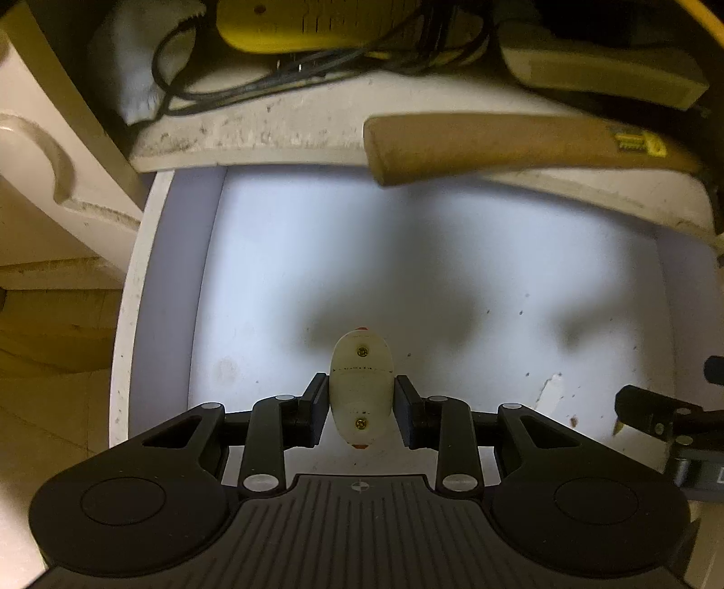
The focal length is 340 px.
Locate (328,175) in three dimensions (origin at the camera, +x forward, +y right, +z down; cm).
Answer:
(23.1, -2.3, -9.5)

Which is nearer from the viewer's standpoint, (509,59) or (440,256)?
(509,59)

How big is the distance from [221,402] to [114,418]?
7.6 cm

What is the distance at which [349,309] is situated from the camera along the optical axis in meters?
0.208

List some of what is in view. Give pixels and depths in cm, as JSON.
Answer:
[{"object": "open white drawer", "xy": [156, 290], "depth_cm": 15.0}]

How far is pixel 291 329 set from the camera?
8.02 inches

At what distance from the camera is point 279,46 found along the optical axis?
11.8 cm

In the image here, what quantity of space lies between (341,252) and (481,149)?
0.390 feet

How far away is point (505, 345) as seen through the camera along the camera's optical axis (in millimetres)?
207

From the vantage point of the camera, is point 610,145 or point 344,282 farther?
point 344,282

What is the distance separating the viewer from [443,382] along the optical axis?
200 mm

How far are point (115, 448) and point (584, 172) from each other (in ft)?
0.744

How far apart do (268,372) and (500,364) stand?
5.79 inches

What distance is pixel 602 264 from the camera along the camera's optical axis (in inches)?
8.88

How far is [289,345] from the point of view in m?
0.201

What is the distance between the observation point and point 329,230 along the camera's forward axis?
0.221 metres

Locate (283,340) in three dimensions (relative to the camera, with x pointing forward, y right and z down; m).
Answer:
(0.202, -0.046, 0.021)

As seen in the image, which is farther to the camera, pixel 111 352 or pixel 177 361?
pixel 111 352
